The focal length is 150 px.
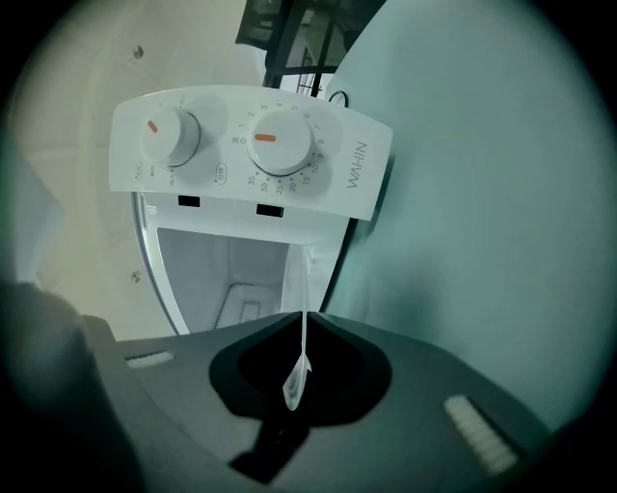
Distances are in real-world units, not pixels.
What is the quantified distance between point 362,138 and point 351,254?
0.121 meters

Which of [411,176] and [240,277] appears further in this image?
[240,277]

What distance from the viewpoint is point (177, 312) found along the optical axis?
0.534 ft

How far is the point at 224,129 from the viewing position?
0.242ft

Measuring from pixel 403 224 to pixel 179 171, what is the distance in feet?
0.558

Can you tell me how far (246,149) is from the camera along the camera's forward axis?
0.271 ft

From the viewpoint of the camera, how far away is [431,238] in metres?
0.075

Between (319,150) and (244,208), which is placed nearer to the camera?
(319,150)

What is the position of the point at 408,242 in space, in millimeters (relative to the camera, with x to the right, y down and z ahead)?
(74, -1, 94)

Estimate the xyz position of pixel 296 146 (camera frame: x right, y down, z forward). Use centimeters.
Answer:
(-0.7, -6.8, 9.2)

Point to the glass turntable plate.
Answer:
(303, 327)

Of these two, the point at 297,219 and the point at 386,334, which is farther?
the point at 297,219

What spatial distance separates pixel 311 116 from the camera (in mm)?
88

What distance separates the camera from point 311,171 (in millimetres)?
95

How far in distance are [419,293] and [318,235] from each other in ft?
0.328

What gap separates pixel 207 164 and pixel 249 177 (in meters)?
0.036

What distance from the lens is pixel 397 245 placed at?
0.103 m

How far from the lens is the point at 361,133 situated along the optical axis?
104 mm
